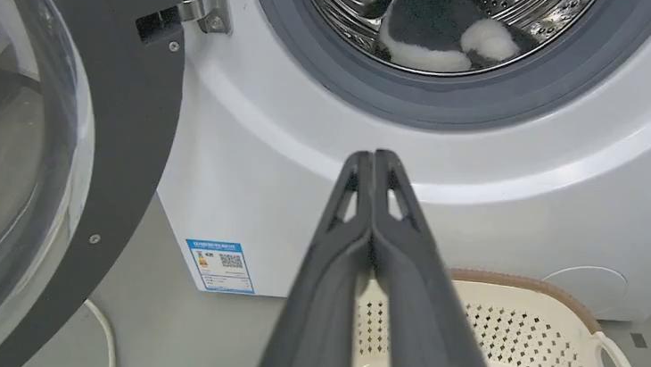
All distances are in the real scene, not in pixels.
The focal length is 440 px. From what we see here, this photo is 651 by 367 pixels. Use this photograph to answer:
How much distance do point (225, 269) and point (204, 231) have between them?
0.240ft

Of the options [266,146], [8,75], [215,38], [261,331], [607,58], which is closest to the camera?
[8,75]

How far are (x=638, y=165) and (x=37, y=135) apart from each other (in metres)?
0.477

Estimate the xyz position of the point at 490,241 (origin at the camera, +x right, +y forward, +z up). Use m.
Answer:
(0.184, 0.479, -0.066)

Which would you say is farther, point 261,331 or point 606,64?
point 261,331

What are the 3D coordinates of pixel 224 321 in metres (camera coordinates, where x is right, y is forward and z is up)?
(-0.139, 0.645, -0.189)

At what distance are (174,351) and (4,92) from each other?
448 millimetres

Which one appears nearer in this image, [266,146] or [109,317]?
[266,146]

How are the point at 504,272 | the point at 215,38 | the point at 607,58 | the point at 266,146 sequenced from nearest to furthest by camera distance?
the point at 607,58 < the point at 215,38 < the point at 266,146 < the point at 504,272

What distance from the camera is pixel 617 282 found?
1.625 feet

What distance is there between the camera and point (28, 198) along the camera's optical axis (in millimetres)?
301

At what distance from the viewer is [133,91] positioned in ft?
1.057

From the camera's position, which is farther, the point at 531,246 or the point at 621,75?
the point at 531,246

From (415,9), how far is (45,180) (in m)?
0.436

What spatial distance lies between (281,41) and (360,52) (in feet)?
0.371

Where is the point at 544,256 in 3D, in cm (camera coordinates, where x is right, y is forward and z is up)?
(24.9, 48.1, -8.5)

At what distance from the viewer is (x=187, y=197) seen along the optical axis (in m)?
0.512

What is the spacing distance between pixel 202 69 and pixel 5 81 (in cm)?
16.0

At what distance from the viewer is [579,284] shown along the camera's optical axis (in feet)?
1.668

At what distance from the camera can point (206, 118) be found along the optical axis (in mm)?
427

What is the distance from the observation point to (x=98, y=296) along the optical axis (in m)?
0.690

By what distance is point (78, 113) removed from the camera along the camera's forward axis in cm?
23.4

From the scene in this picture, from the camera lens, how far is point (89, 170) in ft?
0.791
